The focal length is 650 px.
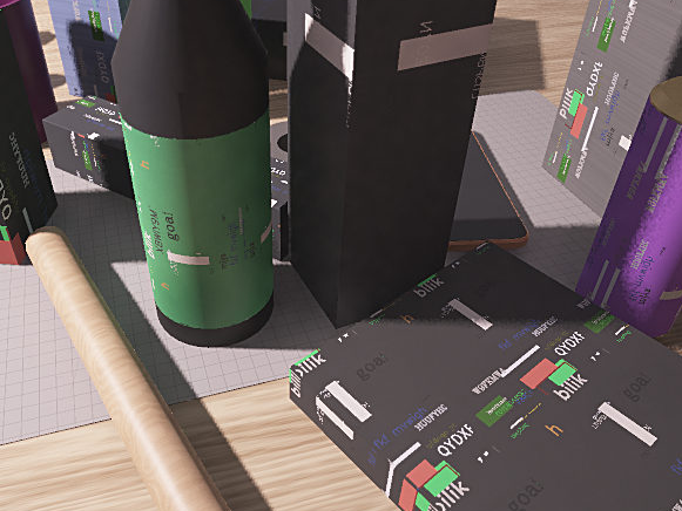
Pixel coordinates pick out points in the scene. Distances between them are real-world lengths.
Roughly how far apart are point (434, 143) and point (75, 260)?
0.689ft

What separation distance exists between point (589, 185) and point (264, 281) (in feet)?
0.808

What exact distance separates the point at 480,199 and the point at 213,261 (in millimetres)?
215

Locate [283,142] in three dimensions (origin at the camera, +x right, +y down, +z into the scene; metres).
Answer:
(-0.044, -0.086, 0.491)

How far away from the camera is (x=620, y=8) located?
40.0 cm

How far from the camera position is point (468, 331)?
337 millimetres

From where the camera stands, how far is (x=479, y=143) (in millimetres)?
512

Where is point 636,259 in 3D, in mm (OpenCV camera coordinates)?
(146, 2, 337)

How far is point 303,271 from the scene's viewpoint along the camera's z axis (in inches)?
15.22

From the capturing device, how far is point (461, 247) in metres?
0.419

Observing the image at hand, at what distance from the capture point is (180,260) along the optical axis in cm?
31.0

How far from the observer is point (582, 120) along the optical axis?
45.0 centimetres

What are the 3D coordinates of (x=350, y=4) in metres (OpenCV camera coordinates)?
(0.004, -0.097, 0.251)

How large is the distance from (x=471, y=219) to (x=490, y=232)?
0.053 feet

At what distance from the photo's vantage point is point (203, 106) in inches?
10.14

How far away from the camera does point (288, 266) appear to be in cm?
40.3
